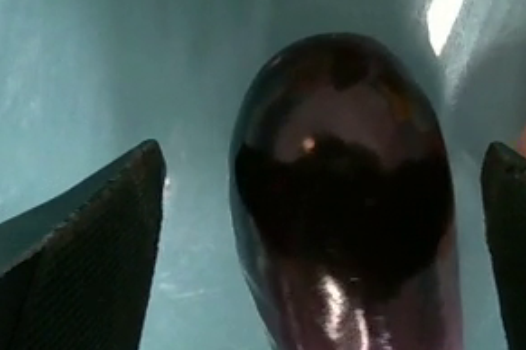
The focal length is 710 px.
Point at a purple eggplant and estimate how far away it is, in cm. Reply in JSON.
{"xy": [351, 237], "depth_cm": 13.0}
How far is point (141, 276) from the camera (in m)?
0.136
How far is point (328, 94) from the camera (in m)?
0.131
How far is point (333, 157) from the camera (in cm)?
12.9
